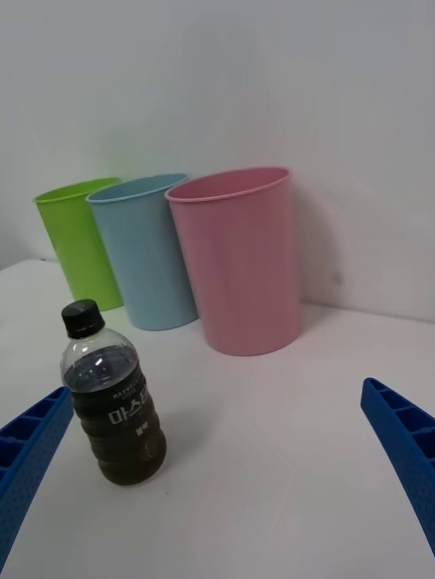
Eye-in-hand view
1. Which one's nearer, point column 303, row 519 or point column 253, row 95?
point column 303, row 519
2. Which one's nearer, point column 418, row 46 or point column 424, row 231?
point column 418, row 46
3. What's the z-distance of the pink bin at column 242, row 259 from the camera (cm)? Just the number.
46.5
